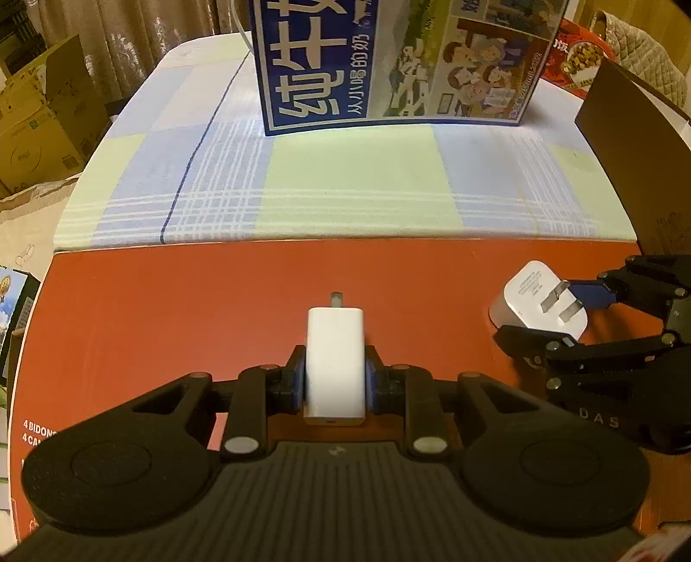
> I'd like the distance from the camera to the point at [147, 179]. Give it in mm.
Roughly 241 millimeters.
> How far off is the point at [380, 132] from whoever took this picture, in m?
Roughly 0.272 meters.
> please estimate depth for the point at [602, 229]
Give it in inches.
Roughly 9.0 inches.
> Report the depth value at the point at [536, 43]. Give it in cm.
Roughly 19.8 centimeters.
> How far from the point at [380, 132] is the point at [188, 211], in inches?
Roughly 7.1 inches.
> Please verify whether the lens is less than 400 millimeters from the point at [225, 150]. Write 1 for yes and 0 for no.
1
